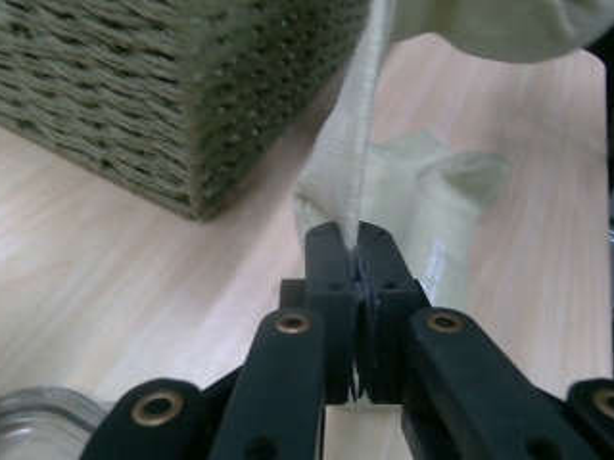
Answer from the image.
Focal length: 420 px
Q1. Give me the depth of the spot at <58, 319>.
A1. 0.165 meters

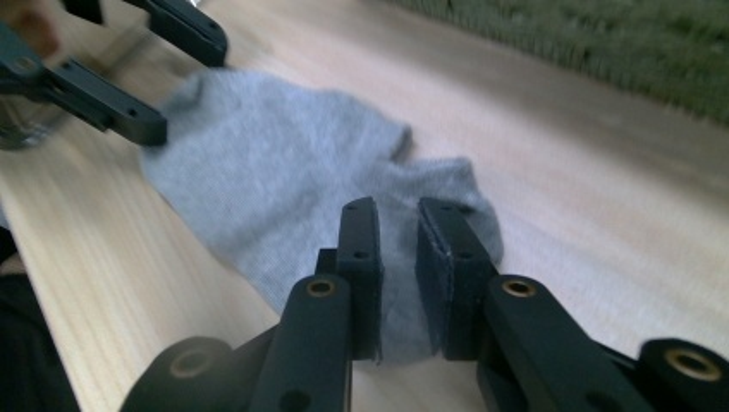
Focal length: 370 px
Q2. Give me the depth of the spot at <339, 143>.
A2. 0.131 meters

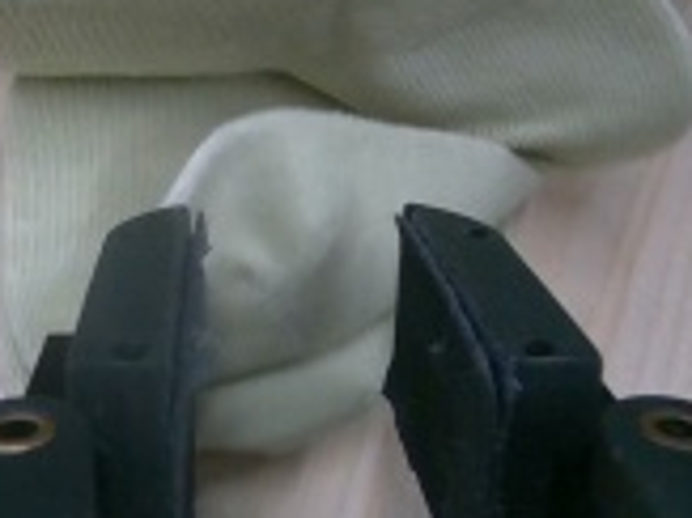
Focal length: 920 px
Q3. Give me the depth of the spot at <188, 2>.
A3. 0.099 meters

